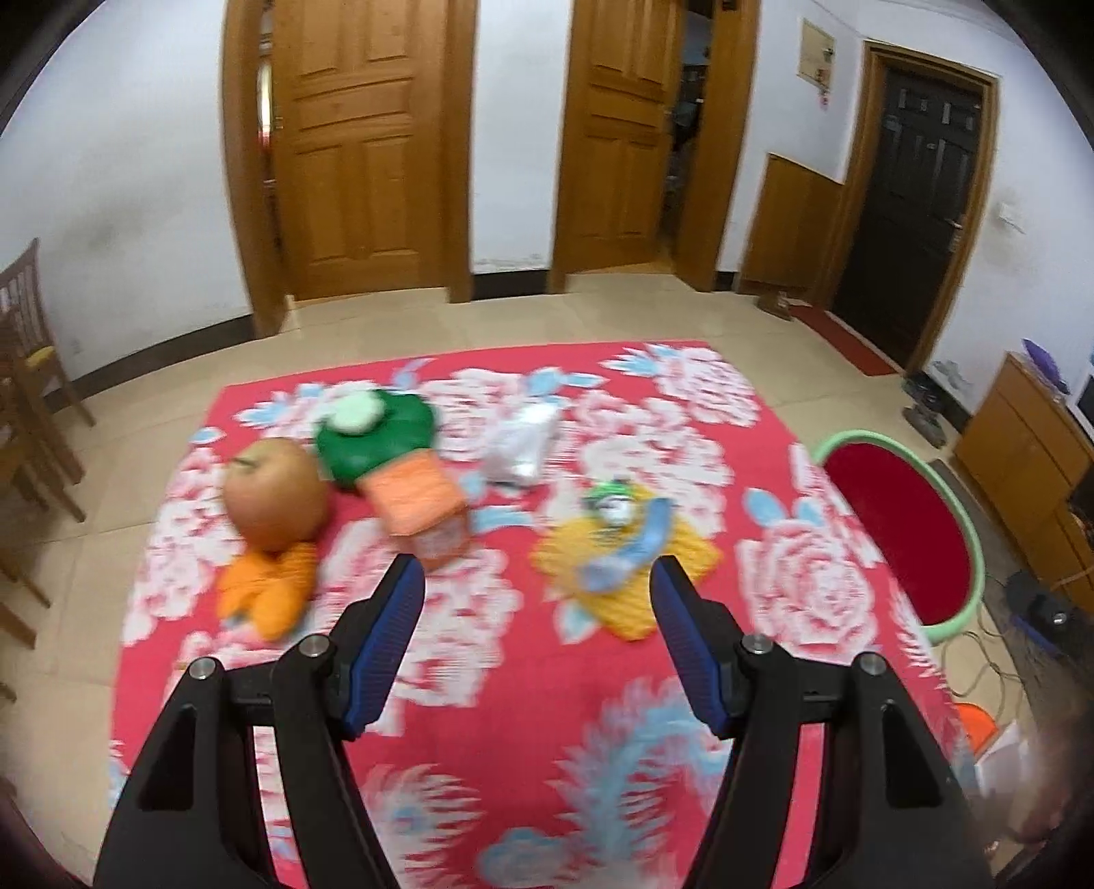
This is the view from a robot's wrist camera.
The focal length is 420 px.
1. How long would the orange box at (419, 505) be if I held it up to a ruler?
6.5 centimetres
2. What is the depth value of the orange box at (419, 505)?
20.9 centimetres
